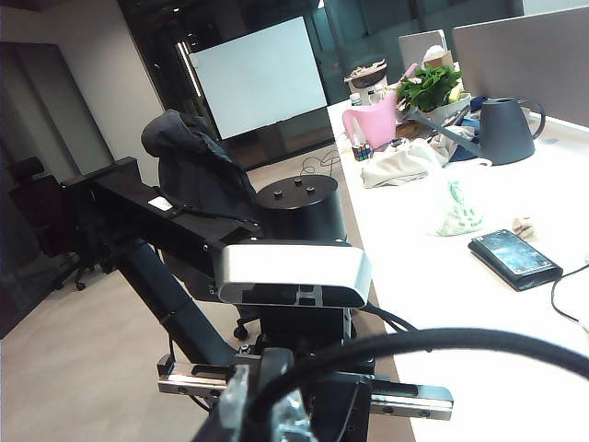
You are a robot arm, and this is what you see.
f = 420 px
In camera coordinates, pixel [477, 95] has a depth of 194 cm.
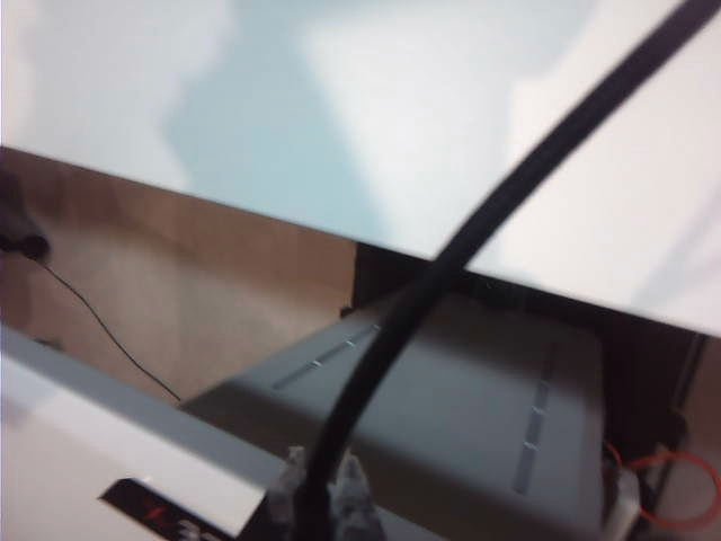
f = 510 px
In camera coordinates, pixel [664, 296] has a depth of 11 cm.
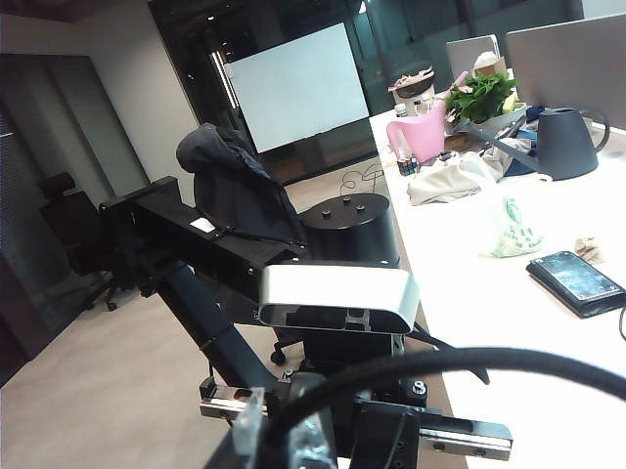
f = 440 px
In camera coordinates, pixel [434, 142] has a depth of 169 cm.
